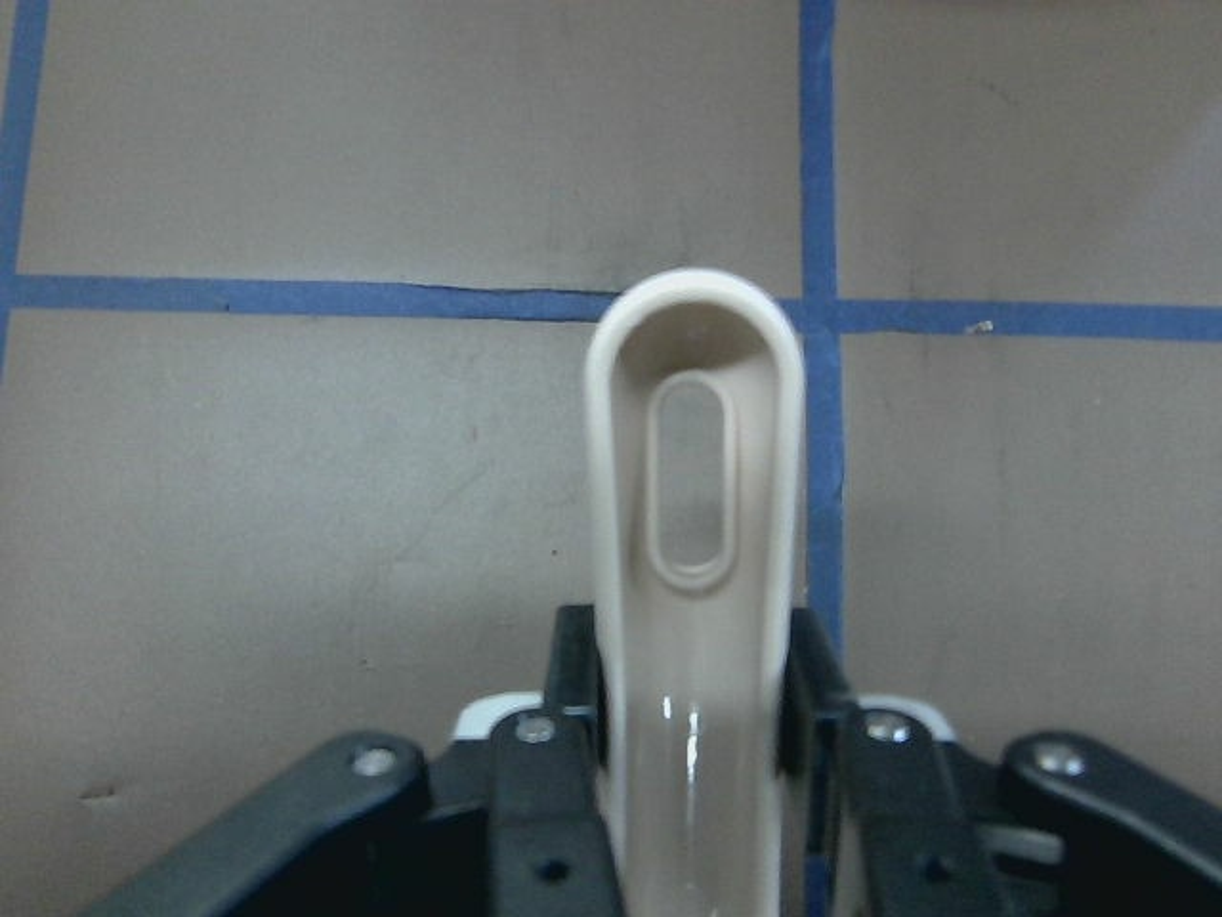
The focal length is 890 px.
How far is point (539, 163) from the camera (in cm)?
26.1
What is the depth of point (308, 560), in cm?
24.8
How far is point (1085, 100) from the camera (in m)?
0.262
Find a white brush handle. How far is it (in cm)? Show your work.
Position in the image: (694, 358)
Endpoints: (594, 593), (789, 593)
Span in the image = 789 − 594 = 195 px
Real span ≈ 3.2 cm
Distance = focal length × real span / span in the image = 890 × 3.2 / 195 = 14.6 cm
